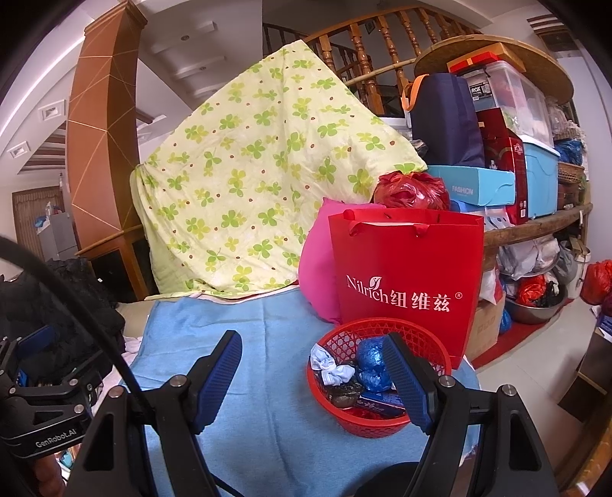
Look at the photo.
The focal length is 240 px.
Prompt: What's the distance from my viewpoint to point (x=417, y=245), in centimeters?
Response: Approx. 37.2 cm

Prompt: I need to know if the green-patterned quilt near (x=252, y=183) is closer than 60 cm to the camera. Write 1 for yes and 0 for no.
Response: 0

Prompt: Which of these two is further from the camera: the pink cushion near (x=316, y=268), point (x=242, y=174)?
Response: Point (x=242, y=174)

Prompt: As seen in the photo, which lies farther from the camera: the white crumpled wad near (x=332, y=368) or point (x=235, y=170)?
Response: Point (x=235, y=170)

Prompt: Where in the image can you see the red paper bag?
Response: (x=409, y=275)

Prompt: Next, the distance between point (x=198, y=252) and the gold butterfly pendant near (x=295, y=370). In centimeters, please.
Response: Gold butterfly pendant not found

